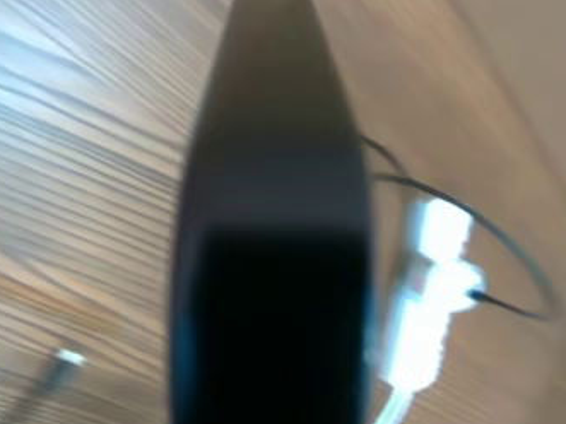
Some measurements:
Prompt: Answer this for the image: the surface at (x=161, y=207) closer to the camera than the surface at (x=378, y=117)?
Response: yep

Prompt: The surface at (x=507, y=353) is how far from the camera in centimetres? Leave out the unit.
Response: 79.4

Prompt: How much is the distance from the surface at (x=518, y=161) to the surface at (x=378, y=117) in centimetres? Leave out the unit.
Response: 25.9

Prompt: depth check: the surface at (x=125, y=291) vs the surface at (x=518, y=161), which is farther
Response: surface at (x=518, y=161)

Prompt: Can you estimate how far the surface at (x=120, y=351) is from the surface at (x=125, y=291) in centimetres? Leave out the unit.
Response: 4.7

Prompt: what depth is the surface at (x=553, y=175) at
Measure in centimetres. Leave out the unit.
Response: 75.0

Prompt: Distance from camera to the surface at (x=120, y=351): does it exceed 96 cm?
Response: nope

